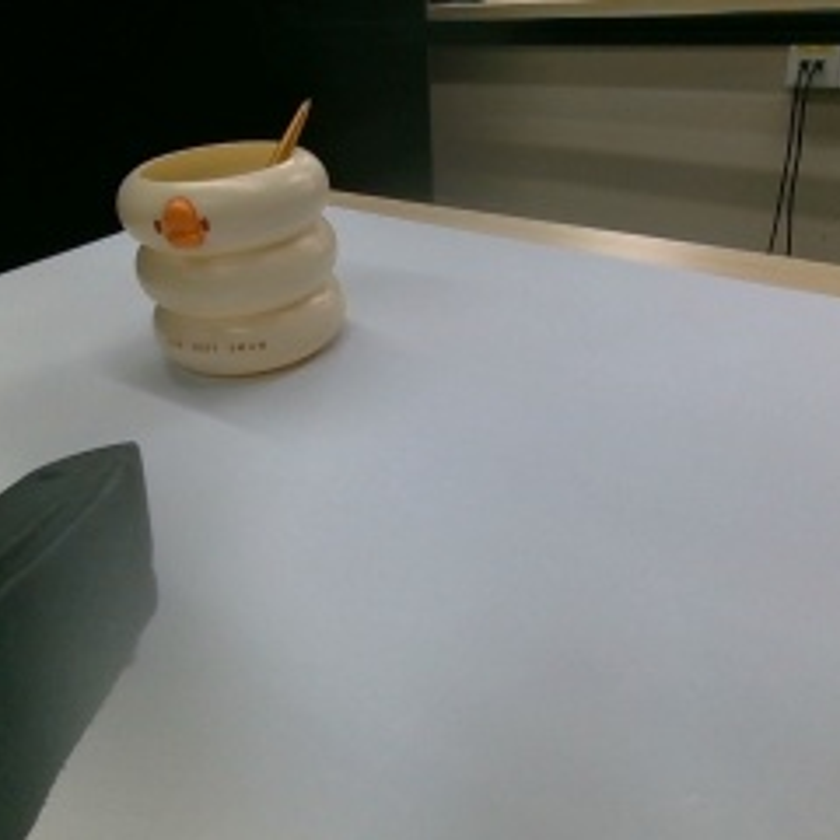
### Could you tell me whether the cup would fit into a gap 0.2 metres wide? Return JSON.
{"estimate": true}

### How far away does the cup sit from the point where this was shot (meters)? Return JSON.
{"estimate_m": 0.353}

